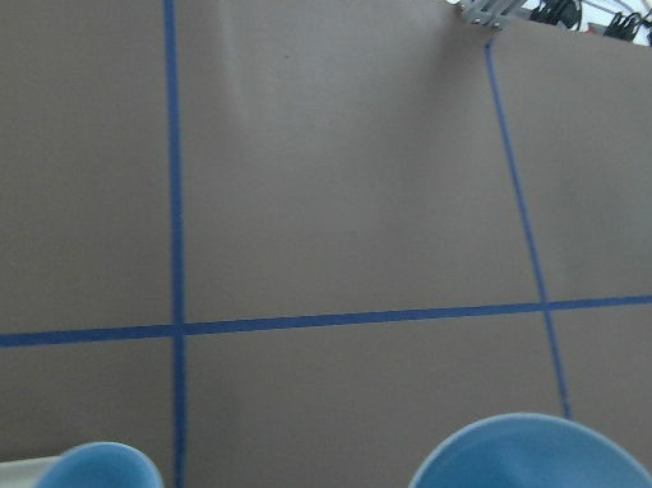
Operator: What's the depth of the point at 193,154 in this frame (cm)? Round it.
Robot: 55
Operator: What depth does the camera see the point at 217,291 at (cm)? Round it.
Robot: 51
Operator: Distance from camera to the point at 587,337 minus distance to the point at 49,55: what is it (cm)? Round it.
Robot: 11
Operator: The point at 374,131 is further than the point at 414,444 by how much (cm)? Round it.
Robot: 10
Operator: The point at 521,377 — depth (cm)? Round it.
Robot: 59
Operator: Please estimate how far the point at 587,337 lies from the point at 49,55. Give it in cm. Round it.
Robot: 60
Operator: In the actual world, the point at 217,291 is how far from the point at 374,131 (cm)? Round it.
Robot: 25
